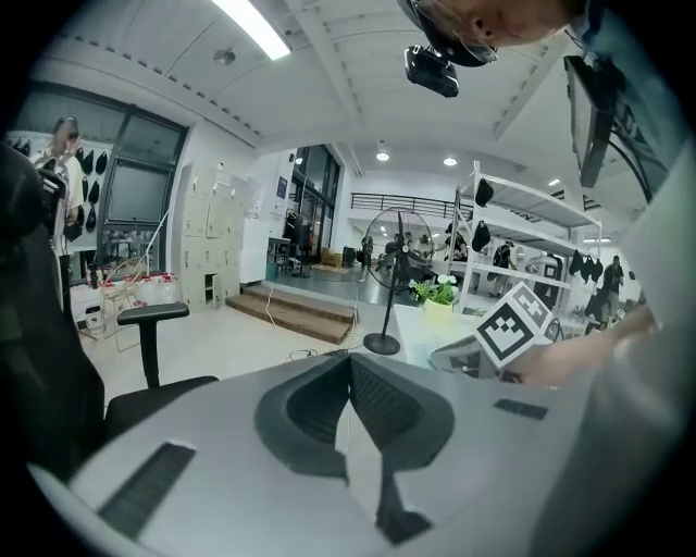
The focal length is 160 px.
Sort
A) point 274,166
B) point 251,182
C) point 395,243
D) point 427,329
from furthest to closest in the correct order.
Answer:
point 274,166 > point 251,182 > point 395,243 > point 427,329

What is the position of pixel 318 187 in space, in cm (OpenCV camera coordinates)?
(-102.3, -304.5, 531.1)

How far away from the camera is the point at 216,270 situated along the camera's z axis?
6.090 ft

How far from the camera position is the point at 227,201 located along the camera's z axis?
1.81m

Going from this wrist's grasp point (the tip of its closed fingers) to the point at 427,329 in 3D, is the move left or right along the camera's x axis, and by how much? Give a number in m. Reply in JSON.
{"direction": "right", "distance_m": 0.259}

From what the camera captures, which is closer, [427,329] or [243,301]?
[427,329]

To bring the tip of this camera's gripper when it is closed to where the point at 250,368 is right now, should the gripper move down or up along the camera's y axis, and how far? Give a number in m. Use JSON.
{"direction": "down", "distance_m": 0.677}

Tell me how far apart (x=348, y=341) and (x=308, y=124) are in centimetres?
316.3

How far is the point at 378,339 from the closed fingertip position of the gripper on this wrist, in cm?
186.4

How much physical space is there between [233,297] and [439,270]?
3.19 metres

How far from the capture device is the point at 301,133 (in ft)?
6.92

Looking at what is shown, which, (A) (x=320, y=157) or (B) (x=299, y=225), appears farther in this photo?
(A) (x=320, y=157)

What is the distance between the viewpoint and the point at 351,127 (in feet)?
6.20

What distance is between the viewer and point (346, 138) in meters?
1.98

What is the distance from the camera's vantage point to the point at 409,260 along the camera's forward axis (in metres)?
1.53

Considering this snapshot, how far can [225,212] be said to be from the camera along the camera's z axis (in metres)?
1.82

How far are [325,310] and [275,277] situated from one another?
1.48 m

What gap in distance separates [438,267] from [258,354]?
2.67m

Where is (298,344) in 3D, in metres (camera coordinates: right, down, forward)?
(-0.486, 0.696, 1.526)

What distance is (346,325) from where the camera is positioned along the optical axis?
1905 mm

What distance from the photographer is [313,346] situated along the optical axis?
154.0 centimetres

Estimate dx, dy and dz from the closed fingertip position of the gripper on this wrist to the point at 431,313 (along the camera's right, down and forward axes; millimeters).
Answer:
(293, 88, 434)

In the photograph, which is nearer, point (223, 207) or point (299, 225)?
point (223, 207)

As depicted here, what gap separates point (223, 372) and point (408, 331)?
1318mm

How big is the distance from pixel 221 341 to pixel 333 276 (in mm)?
2838

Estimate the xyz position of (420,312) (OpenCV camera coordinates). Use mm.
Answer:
(310, 163, 655)

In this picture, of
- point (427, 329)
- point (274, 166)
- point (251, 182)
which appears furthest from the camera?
point (274, 166)
